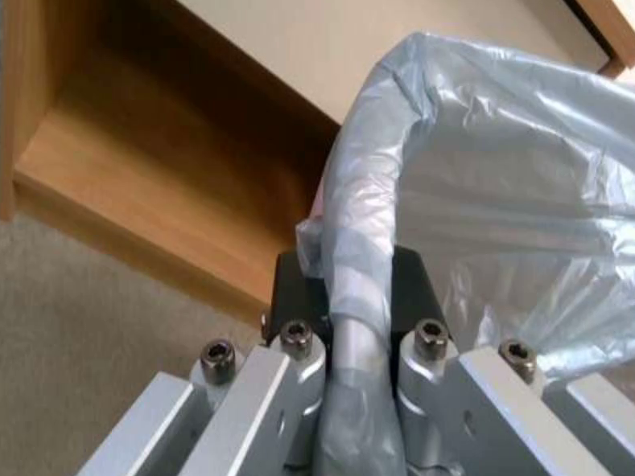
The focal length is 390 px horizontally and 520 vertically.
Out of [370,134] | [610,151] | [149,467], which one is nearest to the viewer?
[149,467]

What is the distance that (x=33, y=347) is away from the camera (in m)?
0.365

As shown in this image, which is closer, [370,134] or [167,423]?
[167,423]

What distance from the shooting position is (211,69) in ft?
1.915

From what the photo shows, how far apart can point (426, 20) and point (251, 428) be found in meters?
0.253

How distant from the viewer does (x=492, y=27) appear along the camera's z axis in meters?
0.267

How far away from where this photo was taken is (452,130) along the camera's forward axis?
129mm

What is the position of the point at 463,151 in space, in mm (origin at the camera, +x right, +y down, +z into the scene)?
(50, -22, 137)

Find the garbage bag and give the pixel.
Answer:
(531, 186)

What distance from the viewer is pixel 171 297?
46.9cm

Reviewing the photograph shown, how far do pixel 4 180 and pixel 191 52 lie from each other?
0.291 meters

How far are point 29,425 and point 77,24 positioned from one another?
298 millimetres

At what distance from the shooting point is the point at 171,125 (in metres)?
0.492

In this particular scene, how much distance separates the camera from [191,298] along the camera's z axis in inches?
19.01

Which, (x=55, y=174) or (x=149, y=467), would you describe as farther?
(x=55, y=174)

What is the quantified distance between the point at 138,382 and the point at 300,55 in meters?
0.305

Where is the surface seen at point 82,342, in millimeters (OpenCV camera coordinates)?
(-242, 80, 393)

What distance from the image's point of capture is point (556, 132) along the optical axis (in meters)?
0.132
